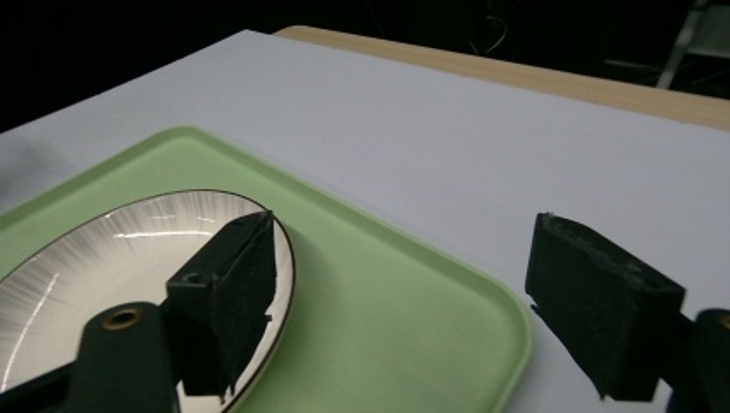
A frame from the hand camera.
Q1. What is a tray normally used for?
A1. Carrying or holding items

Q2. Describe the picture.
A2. A robot gripper's two black fingers are above a white-covered table holding a green tray with a white, dark-rimmed dish on it.

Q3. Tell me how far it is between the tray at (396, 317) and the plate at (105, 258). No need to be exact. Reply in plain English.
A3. A string stretched from the tray at (396, 317) to the plate at (105, 258) would measure 20 centimeters.

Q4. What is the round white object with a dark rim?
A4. A plate or shallow bowl

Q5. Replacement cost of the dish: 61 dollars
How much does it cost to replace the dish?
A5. Replacing the dish costs 61 dollars.

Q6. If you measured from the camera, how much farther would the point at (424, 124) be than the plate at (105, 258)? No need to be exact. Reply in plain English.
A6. Seen from the camera, the point at (424, 124) lies further off than the plate at (105, 258) by about 9 centimeters.

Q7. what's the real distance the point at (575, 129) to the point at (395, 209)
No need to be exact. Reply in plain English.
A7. The distance of the point at (575, 129) from the point at (395, 209) is about 17 centimeters.

